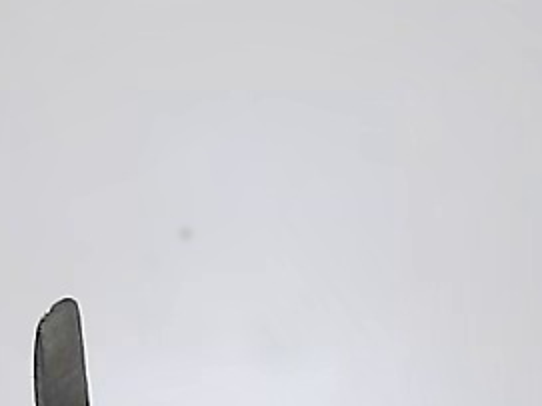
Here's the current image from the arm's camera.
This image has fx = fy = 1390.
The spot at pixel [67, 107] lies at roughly 0.333 m from the camera.
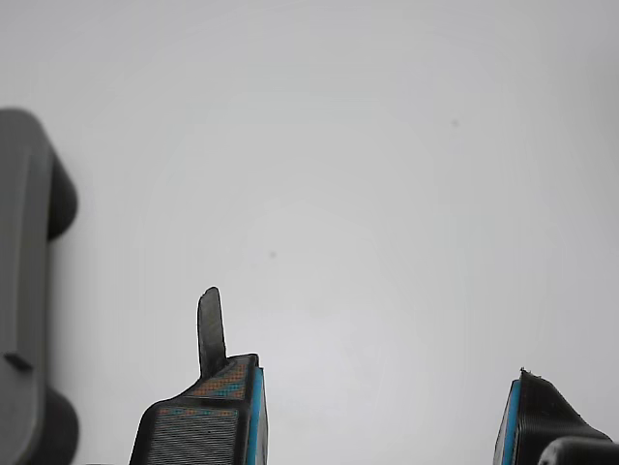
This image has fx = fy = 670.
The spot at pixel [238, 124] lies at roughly 0.351 m from the camera.
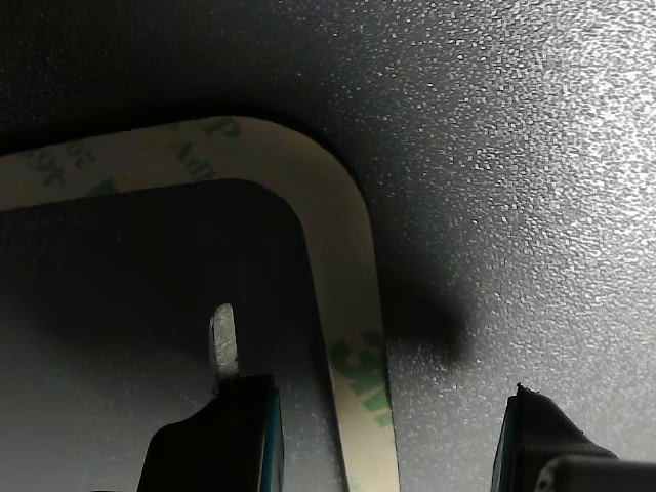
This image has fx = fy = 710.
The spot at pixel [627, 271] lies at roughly 0.127 m from the camera.
